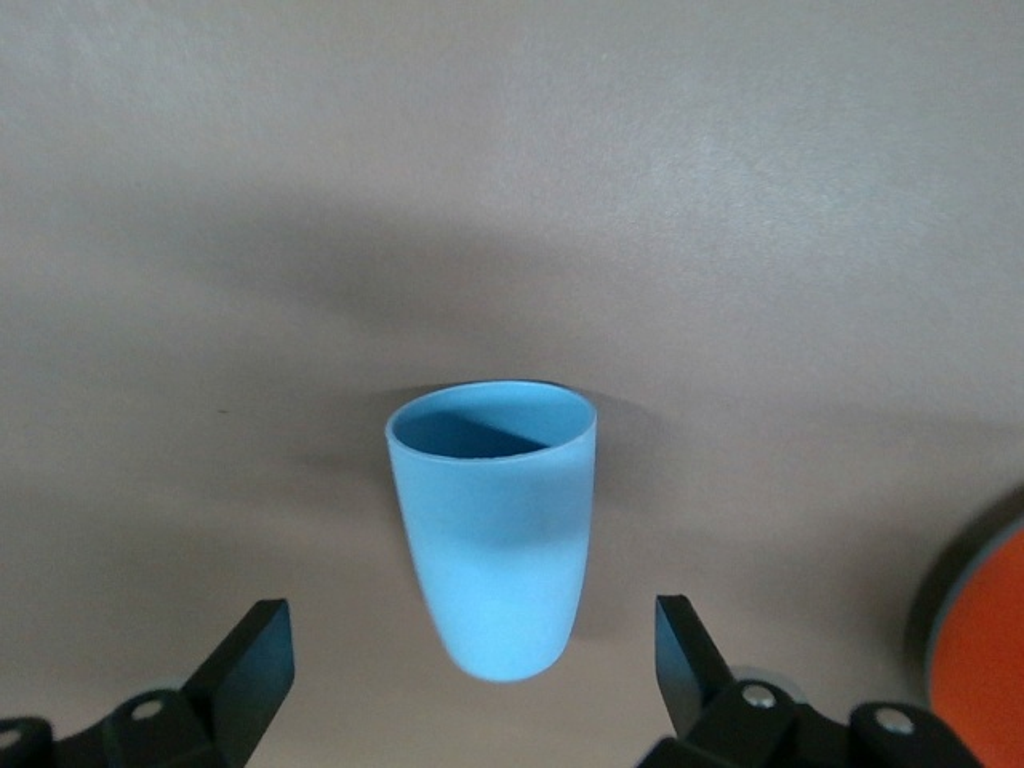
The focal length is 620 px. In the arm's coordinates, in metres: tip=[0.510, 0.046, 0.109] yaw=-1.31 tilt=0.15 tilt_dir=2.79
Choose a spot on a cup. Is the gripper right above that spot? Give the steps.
Cup: pixel (498, 543)
Going straight down, the gripper lands at: (496, 523)
Gap right in the image ≈ 0.001 m
Gap up in the image ≈ -0.009 m
Image right, in the arm's axes = (cos(yaw), sin(yaw)) = (cos(-1.31), sin(-1.31)) = (0.258, -0.966)
Image up, in the arm's axes = (-sin(yaw), cos(yaw)) = (0.966, 0.258)
Move = gap right × image right + gap up × image up = 0.001 × (0.258, -0.966) + (-0.009) × (0.966, 0.258) = (-0.008, -0.003) m
Goal = tip + move = (0.510, 0.046) + (-0.008, -0.003) = (0.502, 0.043) m
Distance to move = √((-0.008)² + (-0.003)²) = 0.009 m
Lined up (within 0.02 m)? 0.009 < 0.02, so yes
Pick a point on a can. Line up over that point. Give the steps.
Can: pixel (981, 650)
Going straight down, the gripper lands at: (496, 523)
Gap right in the image ≈ 0.188 m
Gap up in the image ≈ -0.063 m
Image right, in the arm's axes = (cos(yaw), sin(yaw)) = (cos(-1.31), sin(-1.31)) = (0.258, -0.966)
Image up, in the arm's axes = (-sin(yaw), cos(yaw)) = (0.966, 0.258)
Move = gap right × image right + gap up × image up = 0.188 × (0.258, -0.966) + (-0.063) × (0.966, 0.258) = (-0.012, -0.198) m
Goal = tip + move = (0.510, 0.046) + (-0.012, -0.198) = (0.498, -0.152) m
Distance to move = √((-0.012)² + (-0.198)²) = 0.198 m
Lined up to begin with (within 0.02 m)? 0.198 ≥ 0.02, so no
